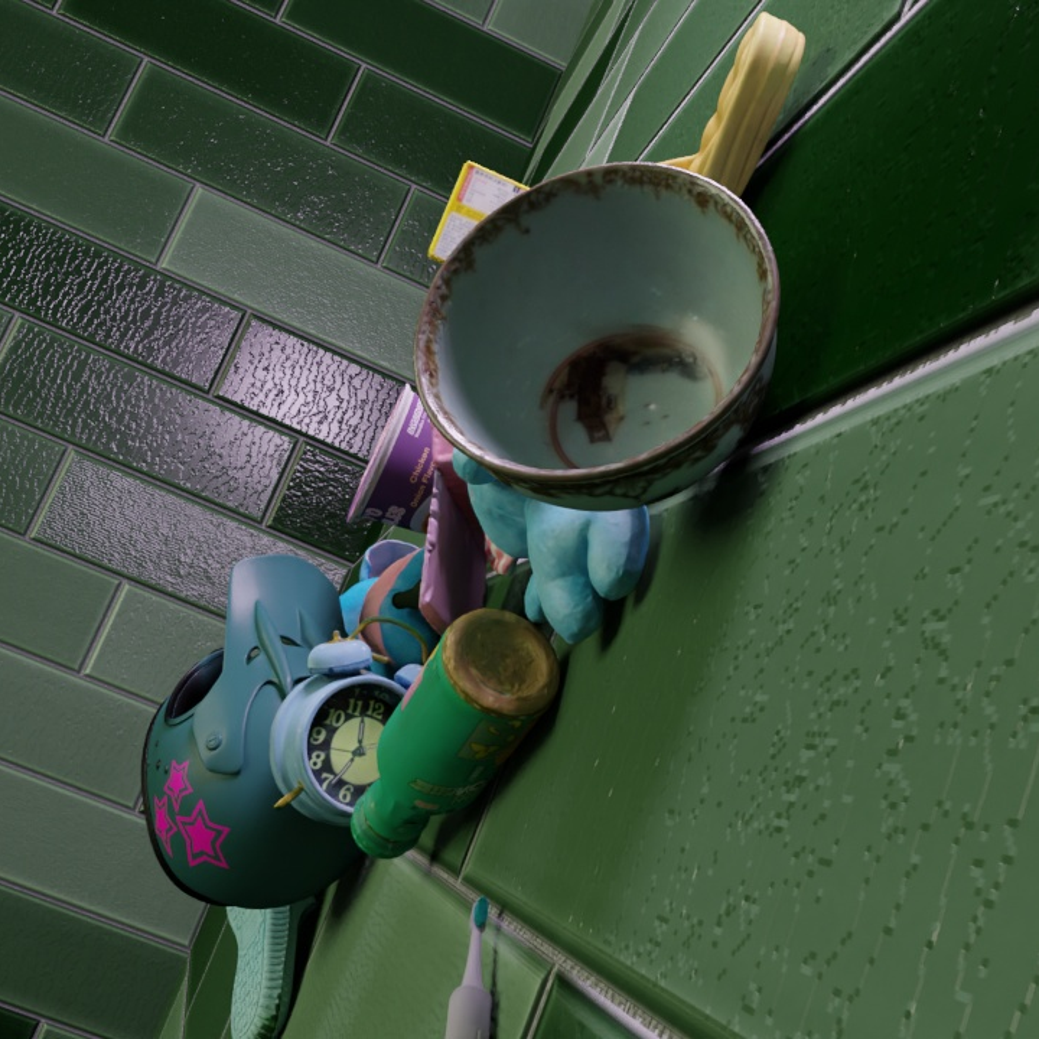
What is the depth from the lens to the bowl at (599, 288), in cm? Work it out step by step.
Opposite edges: (414, 338), (776, 338)
True size across the view: about 16.0 cm
Apparent size = 776 - 414 = 362 px
Focal length: about 1320 px
Distance from the camera = focal length * true size / apparent size = 1320 * 16.0 / 362 = 58.3 cm
